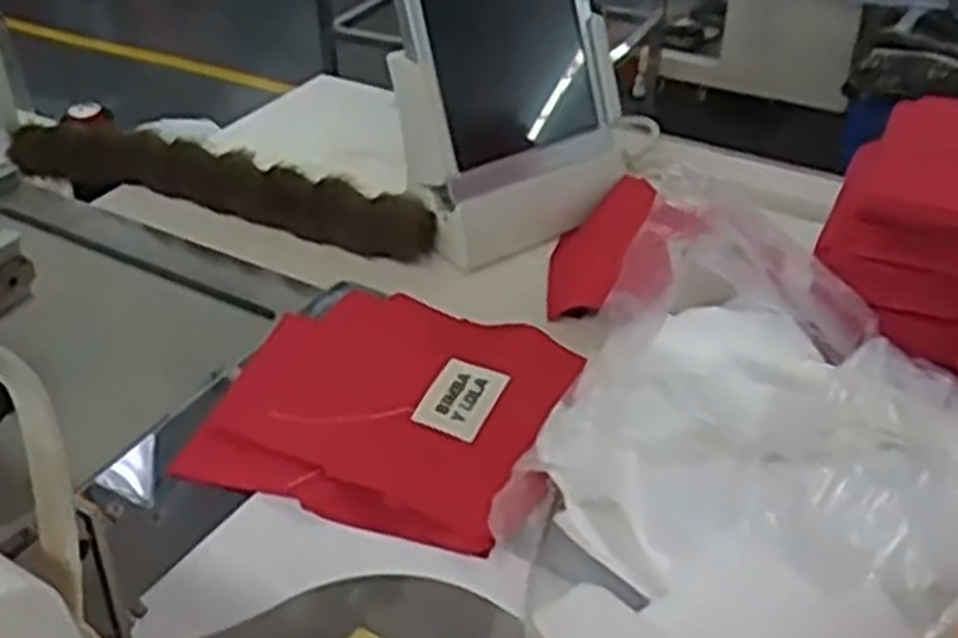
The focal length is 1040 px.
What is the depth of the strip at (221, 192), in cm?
76.9
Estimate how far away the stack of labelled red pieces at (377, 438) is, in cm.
55.4
